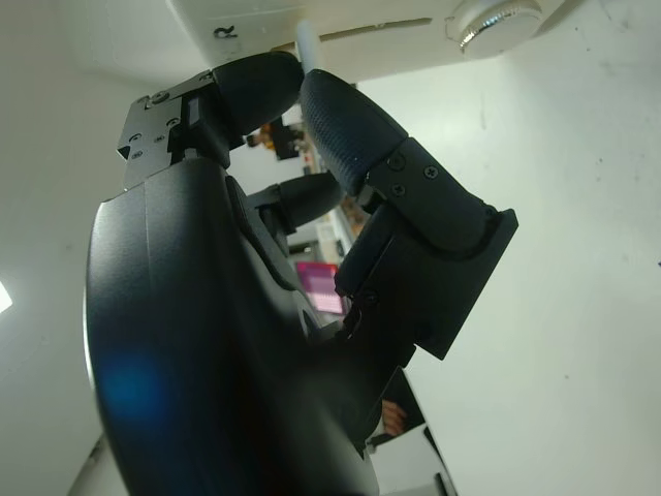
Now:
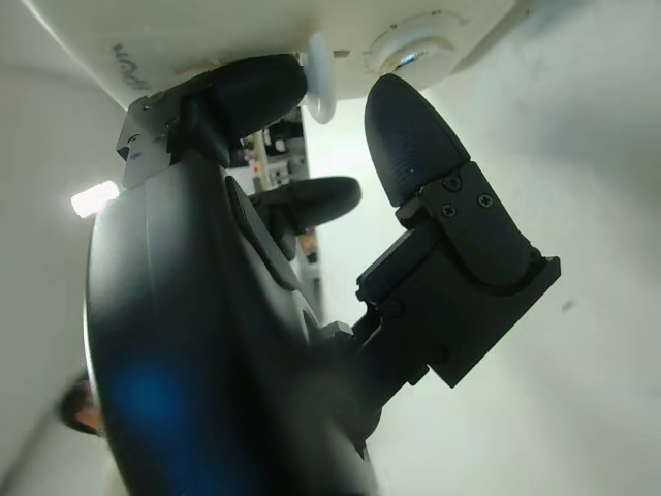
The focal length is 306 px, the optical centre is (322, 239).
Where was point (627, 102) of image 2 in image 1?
out of view
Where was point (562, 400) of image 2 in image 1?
out of view
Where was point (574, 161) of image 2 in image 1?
out of view
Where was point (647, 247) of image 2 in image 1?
out of view
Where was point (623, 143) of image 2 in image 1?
out of view
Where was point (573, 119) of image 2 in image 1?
out of view
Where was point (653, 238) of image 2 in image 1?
out of view
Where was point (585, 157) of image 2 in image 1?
out of view
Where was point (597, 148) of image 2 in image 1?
out of view
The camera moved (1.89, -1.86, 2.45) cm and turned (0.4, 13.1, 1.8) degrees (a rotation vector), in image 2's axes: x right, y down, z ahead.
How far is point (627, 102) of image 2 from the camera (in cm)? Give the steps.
In image 1: out of view, so can't triangulate
Estimated depth ≈ 8.1 cm
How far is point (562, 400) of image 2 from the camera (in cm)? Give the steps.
In image 1: out of view, so can't triangulate
Estimated depth ≈ 12.6 cm
